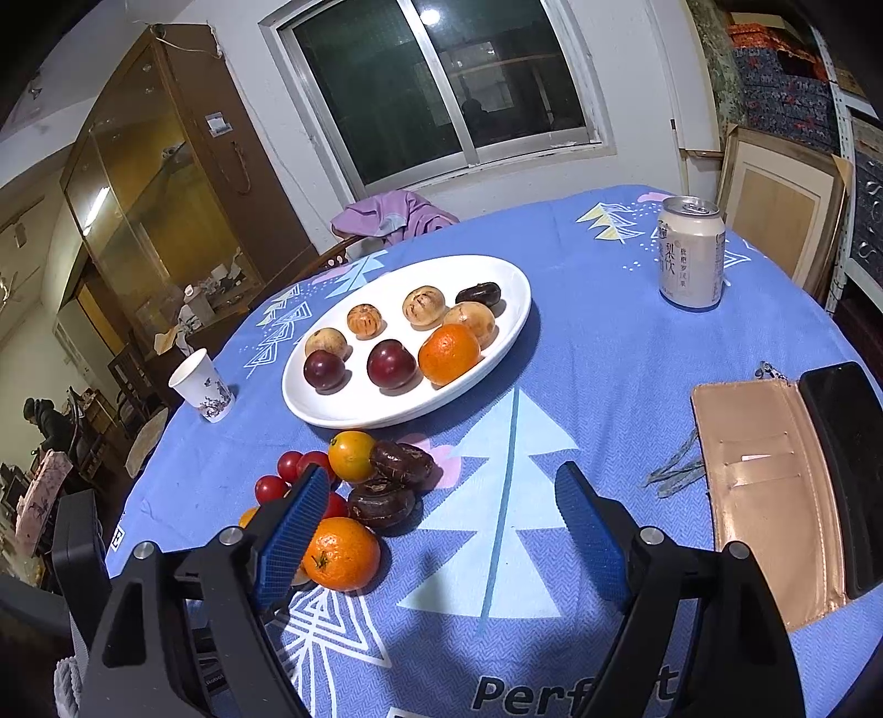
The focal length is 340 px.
For the dark fruit at (x=391, y=362), the width is 38 millimetres.
Comparing the purple garment and the dark fruit at (x=391, y=362), the more distant object is the purple garment.
The vector from the can at (x=691, y=225) to the purple garment at (x=397, y=215) has a length of 994 millimetres.
